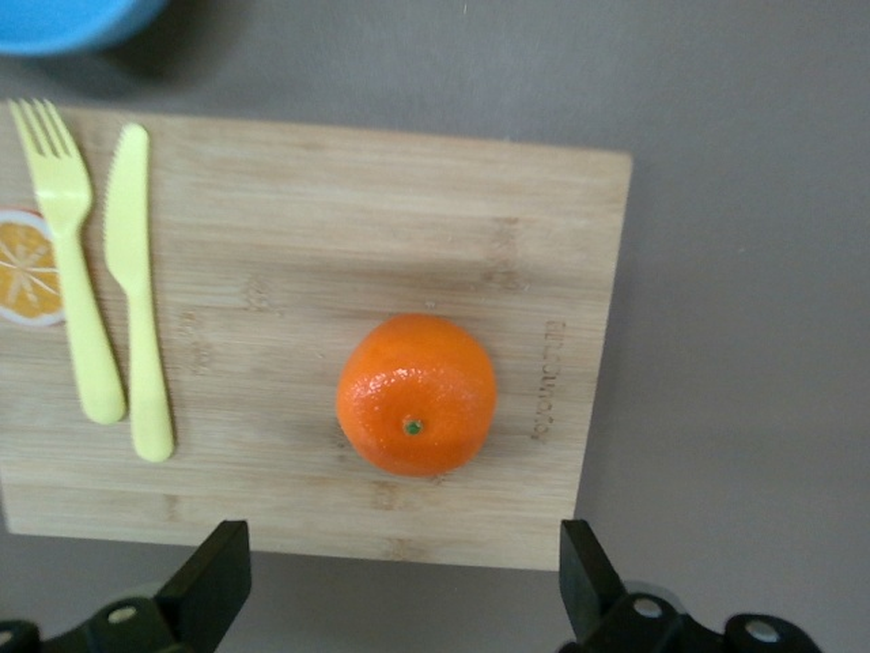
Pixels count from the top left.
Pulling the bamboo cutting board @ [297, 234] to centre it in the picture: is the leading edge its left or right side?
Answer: right
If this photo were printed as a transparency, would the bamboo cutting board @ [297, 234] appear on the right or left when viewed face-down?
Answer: right
